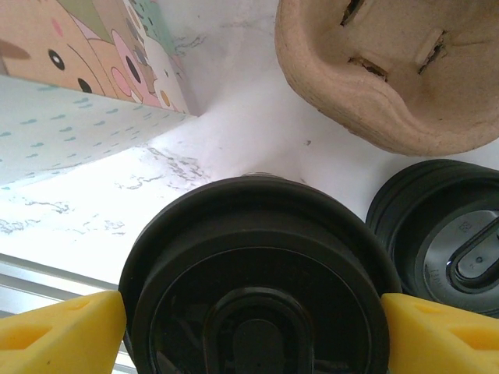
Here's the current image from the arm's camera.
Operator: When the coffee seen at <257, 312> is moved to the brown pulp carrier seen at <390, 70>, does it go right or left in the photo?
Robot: right
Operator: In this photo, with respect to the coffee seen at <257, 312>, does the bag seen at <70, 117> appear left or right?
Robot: left
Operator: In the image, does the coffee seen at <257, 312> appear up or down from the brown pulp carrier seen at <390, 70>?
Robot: down
